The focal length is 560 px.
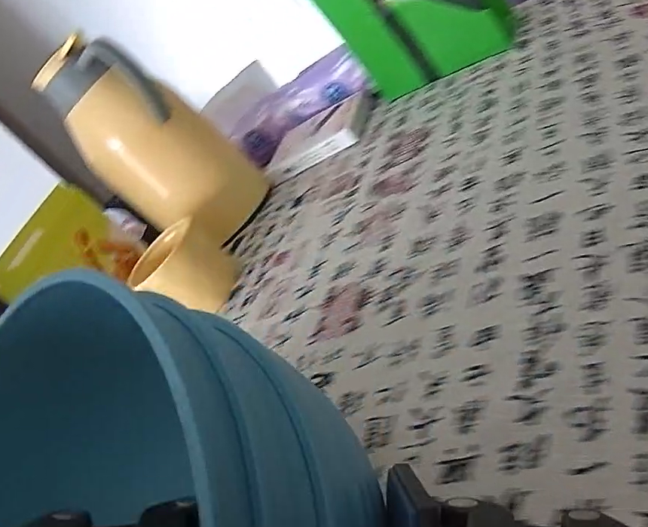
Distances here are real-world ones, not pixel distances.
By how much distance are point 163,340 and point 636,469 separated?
0.19m

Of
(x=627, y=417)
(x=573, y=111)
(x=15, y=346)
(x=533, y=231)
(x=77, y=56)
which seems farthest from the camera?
(x=77, y=56)

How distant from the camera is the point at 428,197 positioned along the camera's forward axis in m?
0.44

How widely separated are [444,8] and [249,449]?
562mm

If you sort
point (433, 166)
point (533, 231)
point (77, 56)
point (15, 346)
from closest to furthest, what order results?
1. point (15, 346)
2. point (533, 231)
3. point (433, 166)
4. point (77, 56)

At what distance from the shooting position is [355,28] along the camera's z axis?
1.972ft

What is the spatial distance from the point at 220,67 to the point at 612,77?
122.09 inches

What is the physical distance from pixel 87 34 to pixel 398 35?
3.37 metres

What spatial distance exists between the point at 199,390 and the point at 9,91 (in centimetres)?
466.6

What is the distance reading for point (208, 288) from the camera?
0.55 metres

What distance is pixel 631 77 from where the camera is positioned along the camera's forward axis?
0.37 metres

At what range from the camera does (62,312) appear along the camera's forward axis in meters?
0.15

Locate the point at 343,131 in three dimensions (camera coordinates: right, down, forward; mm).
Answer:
(22, -150, 624)

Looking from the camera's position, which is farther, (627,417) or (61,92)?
(61,92)

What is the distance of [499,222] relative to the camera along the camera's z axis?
36.0cm

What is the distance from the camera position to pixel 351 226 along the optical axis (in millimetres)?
491

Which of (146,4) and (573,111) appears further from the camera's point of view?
(146,4)

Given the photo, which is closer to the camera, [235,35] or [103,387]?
[103,387]

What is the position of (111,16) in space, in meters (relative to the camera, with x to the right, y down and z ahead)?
(-1.310, -1.592, 3.104)

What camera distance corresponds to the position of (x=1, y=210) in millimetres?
2523

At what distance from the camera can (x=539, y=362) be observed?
0.855 ft

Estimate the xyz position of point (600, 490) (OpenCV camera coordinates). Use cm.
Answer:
(11.2, 8.8, 19.2)

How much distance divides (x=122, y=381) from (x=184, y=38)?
3.34 metres
